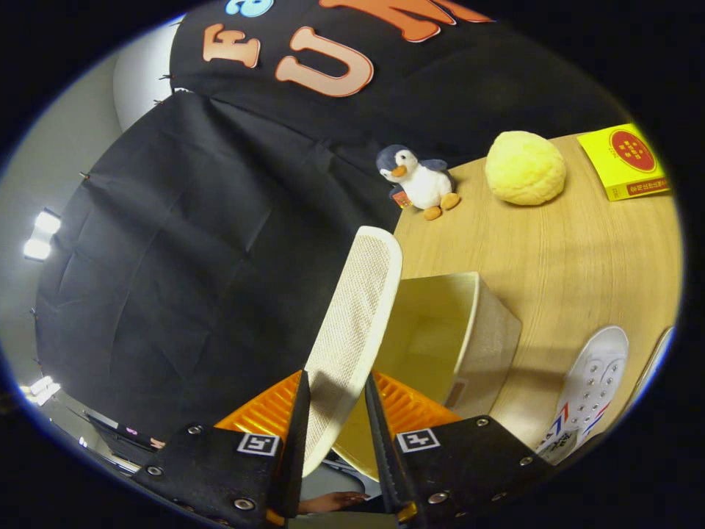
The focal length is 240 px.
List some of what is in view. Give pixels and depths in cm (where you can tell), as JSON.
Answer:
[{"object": "small plush penguin", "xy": [418, 179], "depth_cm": 53.1}, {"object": "storage box", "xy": [465, 330]}, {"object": "white shoe", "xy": [354, 330]}, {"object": "wooden table", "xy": [573, 250]}, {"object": "yellow bumpy ball", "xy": [526, 168]}, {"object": "yellow packet", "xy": [626, 162]}]

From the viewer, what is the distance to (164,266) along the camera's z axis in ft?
2.204

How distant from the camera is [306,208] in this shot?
3.069 feet

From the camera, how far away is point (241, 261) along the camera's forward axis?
0.814 metres

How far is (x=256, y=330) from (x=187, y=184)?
0.704m

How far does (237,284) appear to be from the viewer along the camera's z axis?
0.803 metres

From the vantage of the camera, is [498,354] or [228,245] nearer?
[498,354]

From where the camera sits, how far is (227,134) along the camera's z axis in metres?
0.764

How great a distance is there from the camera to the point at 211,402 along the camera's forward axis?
69.5 centimetres

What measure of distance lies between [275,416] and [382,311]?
0.282 ft

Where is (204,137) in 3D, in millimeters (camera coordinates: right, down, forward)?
(-593, -619, 724)

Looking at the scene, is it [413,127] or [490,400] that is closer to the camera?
[490,400]

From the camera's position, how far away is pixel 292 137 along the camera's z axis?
840 millimetres

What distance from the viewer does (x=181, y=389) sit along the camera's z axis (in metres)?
0.645

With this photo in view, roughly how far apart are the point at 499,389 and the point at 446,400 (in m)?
0.171

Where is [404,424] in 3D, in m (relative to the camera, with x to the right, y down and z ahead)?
(0.024, 0.077, 0.080)

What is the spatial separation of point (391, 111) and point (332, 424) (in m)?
0.834

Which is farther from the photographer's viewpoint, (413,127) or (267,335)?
(267,335)
